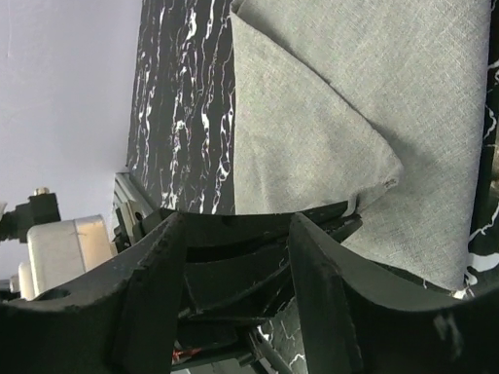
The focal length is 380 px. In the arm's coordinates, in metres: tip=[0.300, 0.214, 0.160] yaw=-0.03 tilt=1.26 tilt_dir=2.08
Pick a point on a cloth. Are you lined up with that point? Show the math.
Cloth: pixel (361, 27)
Going straight down, the gripper lands at: (443, 210)
Offset right in the picture ≈ -0.049 m
Offset up in the picture ≈ 0.131 m
Picture right, in the arm's axes = (cos(yaw), sin(yaw)) = (cos(-0.03), sin(-0.03)) = (1.000, -0.030)
Picture up, in the arm's axes = (-sin(yaw), cos(yaw)) = (0.030, 1.000)
Move = offset right × picture right + offset up × picture up = -0.049 × (1.000, -0.030) + 0.131 × (0.030, 1.000) = (-0.045, 0.132) m
New position = tip + move = (0.300, 0.214) + (-0.045, 0.132) = (0.255, 0.346) m
Distance to move = √((-0.045)² + 0.132²) = 0.139 m
Lined up (within 0.02 m)? 0.139 ≥ 0.02, so no
